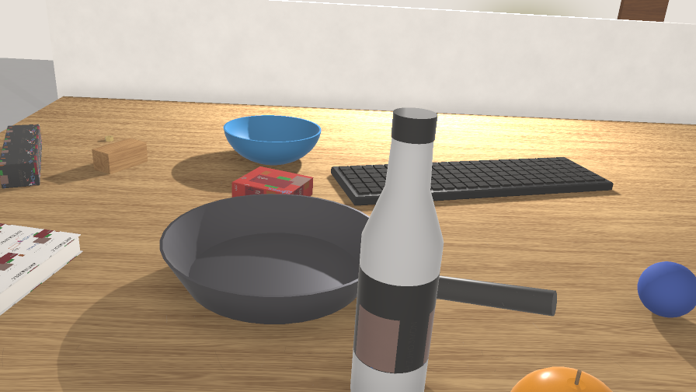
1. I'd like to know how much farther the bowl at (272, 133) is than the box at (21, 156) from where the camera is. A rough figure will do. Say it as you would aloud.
Twenty-one centimetres
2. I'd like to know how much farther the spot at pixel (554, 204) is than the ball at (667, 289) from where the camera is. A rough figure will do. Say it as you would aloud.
Thirty centimetres
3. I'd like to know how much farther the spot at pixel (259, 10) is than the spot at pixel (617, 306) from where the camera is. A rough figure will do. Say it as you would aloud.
Sixty-four centimetres
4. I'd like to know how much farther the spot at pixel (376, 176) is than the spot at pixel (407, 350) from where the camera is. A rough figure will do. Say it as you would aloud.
Forty-six centimetres
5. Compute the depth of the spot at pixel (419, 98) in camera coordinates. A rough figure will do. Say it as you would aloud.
One hundred thirty-five centimetres
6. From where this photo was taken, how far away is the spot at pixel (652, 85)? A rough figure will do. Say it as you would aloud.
One hundred thirty-seven centimetres
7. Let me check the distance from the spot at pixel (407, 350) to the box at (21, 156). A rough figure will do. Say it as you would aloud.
Sixty-seven centimetres
